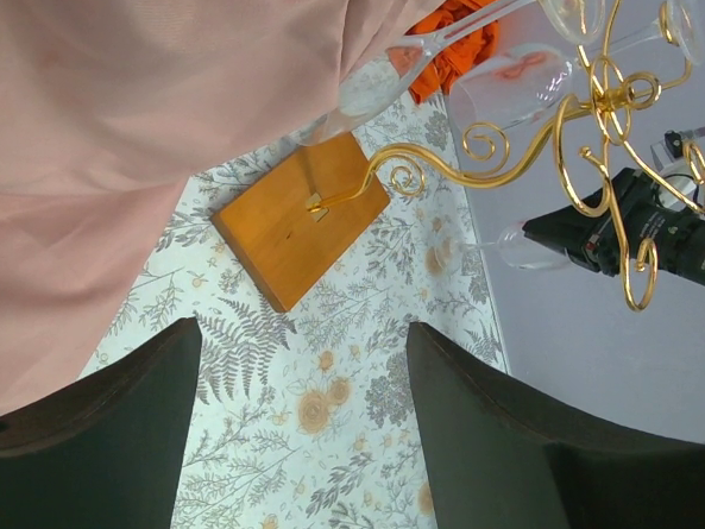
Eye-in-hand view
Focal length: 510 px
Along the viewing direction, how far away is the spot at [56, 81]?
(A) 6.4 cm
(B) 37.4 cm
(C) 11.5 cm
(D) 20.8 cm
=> D
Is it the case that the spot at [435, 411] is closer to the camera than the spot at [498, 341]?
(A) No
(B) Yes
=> B
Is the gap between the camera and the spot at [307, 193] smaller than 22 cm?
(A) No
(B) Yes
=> A
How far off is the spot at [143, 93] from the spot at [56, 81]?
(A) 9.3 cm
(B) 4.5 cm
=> B
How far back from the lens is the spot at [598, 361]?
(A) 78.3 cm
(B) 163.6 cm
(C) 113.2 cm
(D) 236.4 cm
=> A
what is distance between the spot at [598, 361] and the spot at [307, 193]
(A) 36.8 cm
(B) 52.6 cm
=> B
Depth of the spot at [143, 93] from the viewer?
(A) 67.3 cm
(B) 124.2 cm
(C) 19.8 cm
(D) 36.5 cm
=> C
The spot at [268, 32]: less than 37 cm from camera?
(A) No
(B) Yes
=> B
